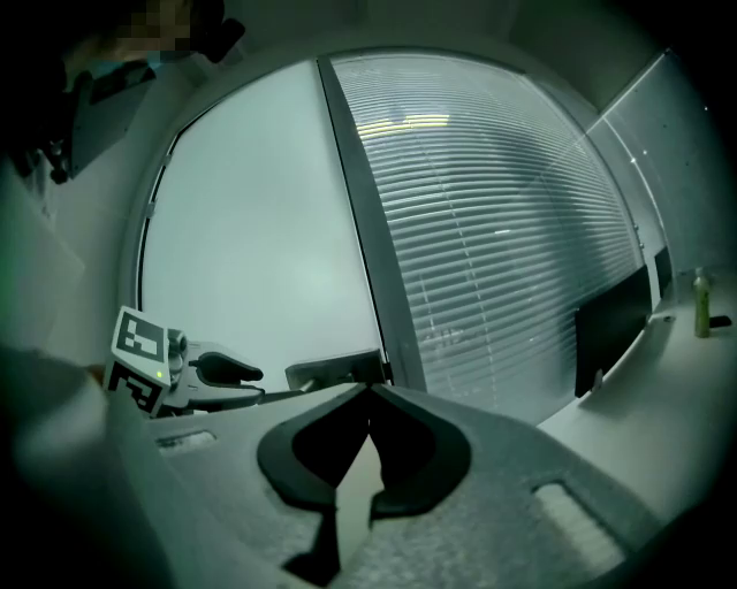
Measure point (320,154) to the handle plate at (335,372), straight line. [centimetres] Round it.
47 cm
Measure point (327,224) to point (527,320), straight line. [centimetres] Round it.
46 cm
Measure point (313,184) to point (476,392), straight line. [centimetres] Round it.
55 cm
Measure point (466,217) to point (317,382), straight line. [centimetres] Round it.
42 cm
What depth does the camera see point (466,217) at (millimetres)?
310 mm
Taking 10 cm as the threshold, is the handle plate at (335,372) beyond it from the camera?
yes
